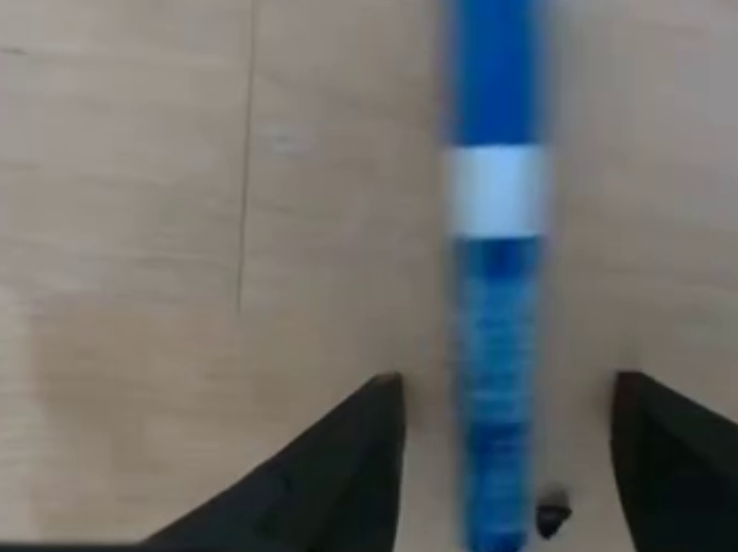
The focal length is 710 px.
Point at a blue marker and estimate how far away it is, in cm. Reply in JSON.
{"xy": [493, 296], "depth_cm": 9.8}
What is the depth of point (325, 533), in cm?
6.1
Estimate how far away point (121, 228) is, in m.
0.11
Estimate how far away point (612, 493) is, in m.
0.12
